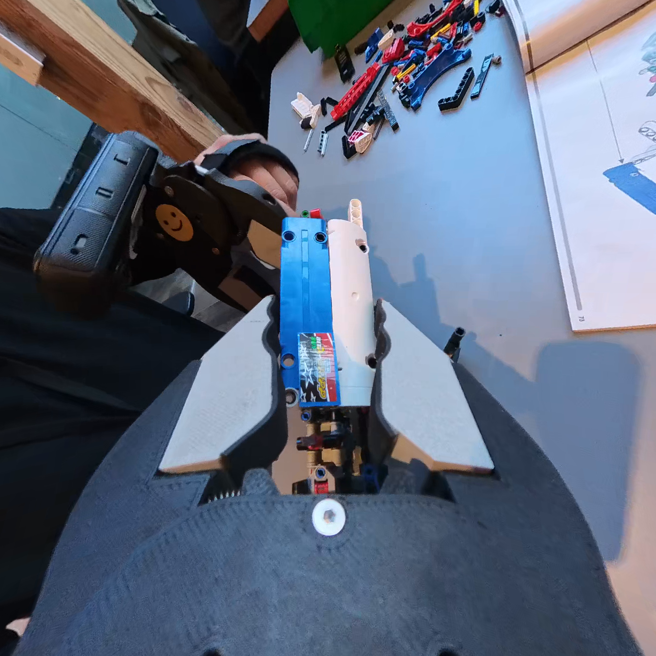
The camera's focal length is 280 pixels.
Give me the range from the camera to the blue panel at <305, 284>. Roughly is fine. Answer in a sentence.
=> The camera is separated from the blue panel at <305, 284> by 0.13 meters.
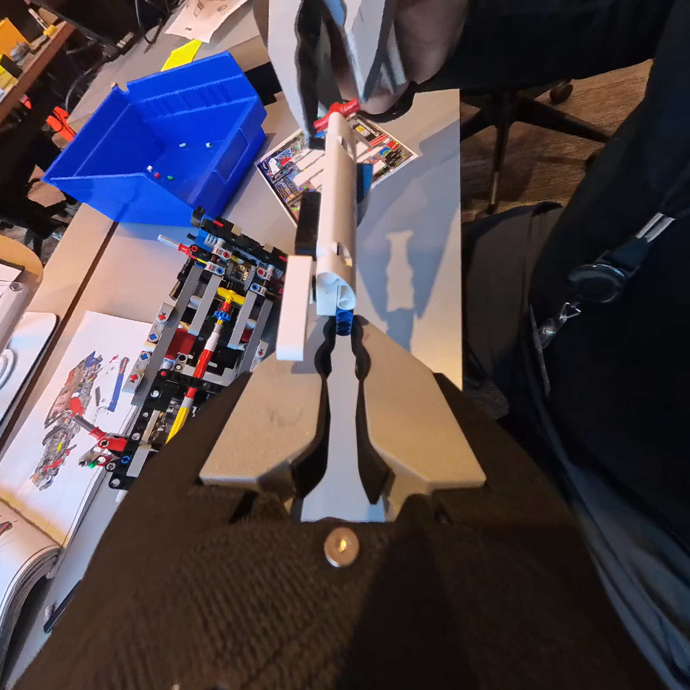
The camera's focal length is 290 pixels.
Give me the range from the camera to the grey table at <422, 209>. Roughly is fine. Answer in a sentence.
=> The camera is separated from the grey table at <422, 209> by 0.30 meters.
